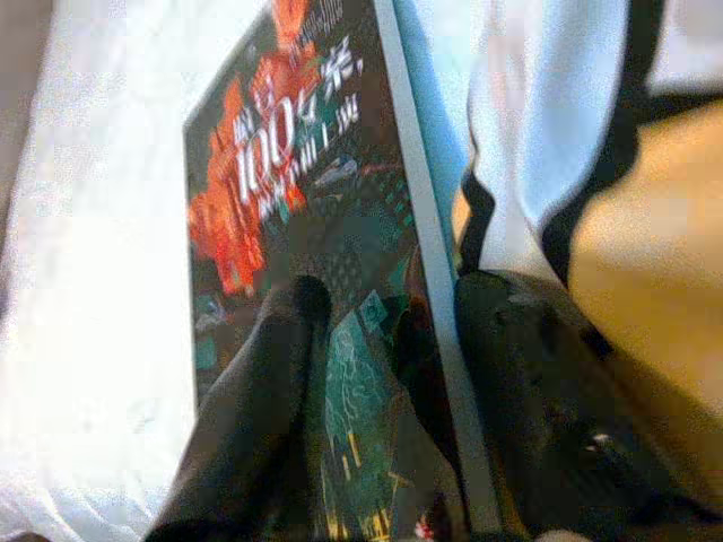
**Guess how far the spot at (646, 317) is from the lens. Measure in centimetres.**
About 7.1 cm.

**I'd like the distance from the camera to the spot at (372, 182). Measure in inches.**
Estimated at 5.1 in.

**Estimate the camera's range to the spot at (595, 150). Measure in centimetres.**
Somewhere near 8.1 cm.

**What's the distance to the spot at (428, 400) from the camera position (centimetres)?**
I'd estimate 10.2 cm.

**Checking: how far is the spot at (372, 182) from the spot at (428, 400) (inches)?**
My estimate is 2.4 in.

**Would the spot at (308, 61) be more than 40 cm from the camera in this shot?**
No

